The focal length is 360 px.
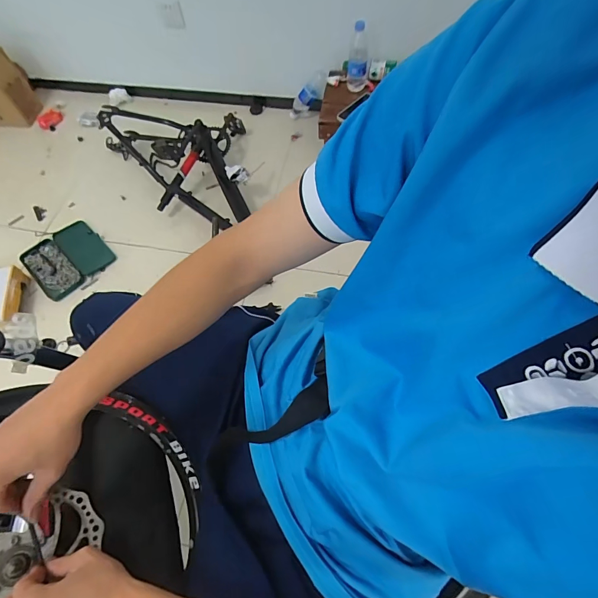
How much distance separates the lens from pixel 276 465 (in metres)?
0.394

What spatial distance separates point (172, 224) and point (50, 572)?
110.5 cm

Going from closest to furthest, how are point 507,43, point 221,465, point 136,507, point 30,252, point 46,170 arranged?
point 507,43
point 221,465
point 136,507
point 30,252
point 46,170

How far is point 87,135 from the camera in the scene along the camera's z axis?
58.83 inches

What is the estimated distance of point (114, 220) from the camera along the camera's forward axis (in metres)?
1.295

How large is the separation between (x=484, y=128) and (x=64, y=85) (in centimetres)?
191.3

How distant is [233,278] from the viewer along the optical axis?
359mm

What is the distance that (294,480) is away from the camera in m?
0.373

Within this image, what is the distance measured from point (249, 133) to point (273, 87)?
0.739 ft

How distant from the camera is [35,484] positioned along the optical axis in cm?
35.5

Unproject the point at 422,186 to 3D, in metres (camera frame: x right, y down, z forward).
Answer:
(0.080, -0.073, 0.233)

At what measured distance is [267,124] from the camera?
1.513 meters

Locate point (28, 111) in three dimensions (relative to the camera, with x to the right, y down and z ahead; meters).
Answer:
(-1.125, -0.776, 1.486)

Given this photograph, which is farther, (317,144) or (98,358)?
(317,144)

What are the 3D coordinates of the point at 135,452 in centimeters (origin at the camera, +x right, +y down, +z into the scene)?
(-23.8, 22.3, 52.0)

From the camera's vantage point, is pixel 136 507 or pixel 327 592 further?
pixel 136 507

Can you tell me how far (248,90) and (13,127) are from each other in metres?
0.994

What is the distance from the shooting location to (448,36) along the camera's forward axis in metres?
0.215

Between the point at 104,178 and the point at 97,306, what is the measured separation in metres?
0.968

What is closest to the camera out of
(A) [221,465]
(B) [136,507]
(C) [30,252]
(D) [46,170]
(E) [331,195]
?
(E) [331,195]

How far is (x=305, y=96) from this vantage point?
4.754 ft

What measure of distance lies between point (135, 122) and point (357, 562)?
145.0 centimetres
